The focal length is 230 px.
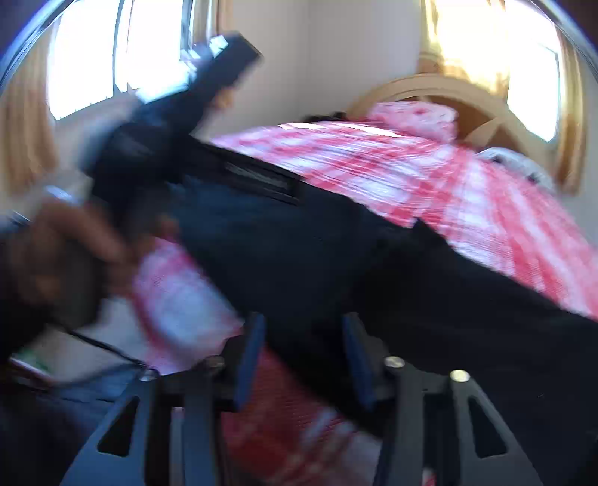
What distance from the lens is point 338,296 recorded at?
151 millimetres

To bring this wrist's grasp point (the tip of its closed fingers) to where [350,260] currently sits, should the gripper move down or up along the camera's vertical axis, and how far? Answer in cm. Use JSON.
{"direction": "up", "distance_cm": 3.4}

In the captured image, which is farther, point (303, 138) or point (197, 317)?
point (303, 138)

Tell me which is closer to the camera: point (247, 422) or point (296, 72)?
point (247, 422)

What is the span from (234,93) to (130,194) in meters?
1.82

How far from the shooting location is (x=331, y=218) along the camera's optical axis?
0.719 feet

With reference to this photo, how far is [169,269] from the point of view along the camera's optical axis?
187mm

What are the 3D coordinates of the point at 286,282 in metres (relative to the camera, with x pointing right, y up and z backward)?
(-0.010, -0.018, -0.165)

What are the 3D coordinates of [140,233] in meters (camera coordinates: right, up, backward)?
(-0.093, 0.014, -0.109)

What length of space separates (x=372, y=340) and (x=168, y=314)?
5.61 inches

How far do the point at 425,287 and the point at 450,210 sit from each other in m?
0.22

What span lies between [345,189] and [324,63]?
2.15 metres

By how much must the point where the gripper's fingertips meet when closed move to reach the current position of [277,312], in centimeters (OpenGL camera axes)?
(-1.7, 0.1, -1.6)

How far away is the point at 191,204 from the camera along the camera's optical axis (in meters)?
0.26

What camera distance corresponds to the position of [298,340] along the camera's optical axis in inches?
5.07

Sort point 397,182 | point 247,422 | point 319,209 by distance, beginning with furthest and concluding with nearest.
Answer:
point 397,182
point 319,209
point 247,422

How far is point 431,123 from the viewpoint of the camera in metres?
0.99

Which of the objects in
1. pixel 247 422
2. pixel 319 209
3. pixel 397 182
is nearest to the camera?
pixel 247 422

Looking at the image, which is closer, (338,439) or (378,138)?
(338,439)

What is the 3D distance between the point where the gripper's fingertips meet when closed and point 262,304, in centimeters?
3.5

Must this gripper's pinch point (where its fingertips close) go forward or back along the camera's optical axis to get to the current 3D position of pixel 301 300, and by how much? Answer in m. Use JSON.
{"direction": "forward", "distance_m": 0.022}

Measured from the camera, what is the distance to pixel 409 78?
124.6 cm

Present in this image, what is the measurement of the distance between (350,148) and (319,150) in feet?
0.26

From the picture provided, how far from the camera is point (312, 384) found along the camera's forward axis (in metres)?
0.11

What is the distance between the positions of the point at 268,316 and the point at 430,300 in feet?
0.36

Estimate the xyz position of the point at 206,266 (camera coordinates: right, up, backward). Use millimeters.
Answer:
(-80, -8, -183)

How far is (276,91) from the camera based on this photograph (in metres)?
1.64
